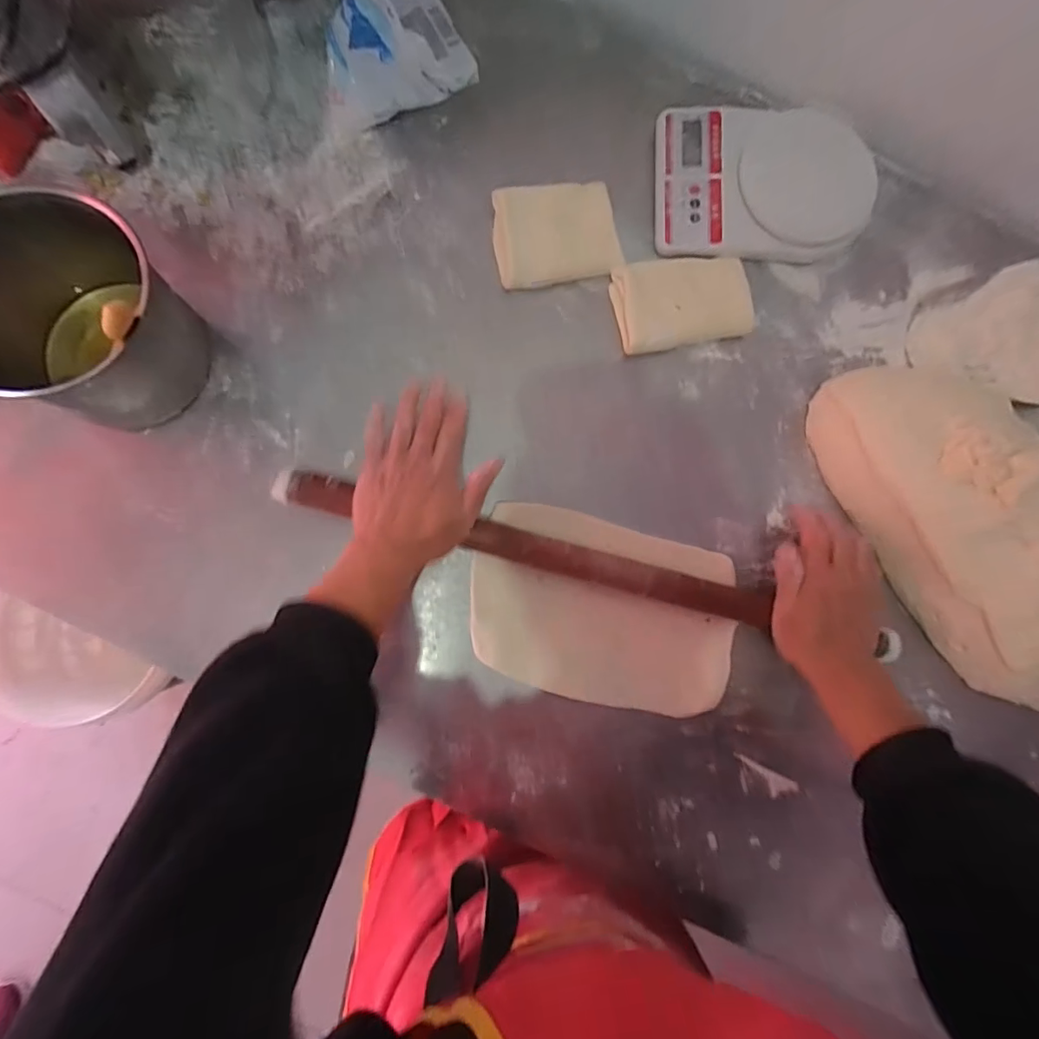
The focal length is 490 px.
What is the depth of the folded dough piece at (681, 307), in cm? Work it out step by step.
Edge pixels: (614, 313), (750, 287)
Physical size: about 13.7 cm
Apparent size = sqrt((750 - 614)^2 + (313 - 287)^2) = 138 px
Distance from the camera = focal length * physical size / apparent size = 490 * 13.7 / 138 = 48.6 cm
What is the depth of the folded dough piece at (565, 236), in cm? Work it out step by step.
Edge pixels: (492, 236), (618, 236)
Physical size: about 12.1 cm
Apparent size = 618 - 492 = 126 px
Distance from the camera = focal length * physical size / apparent size = 490 * 12.1 / 126 = 47.1 cm
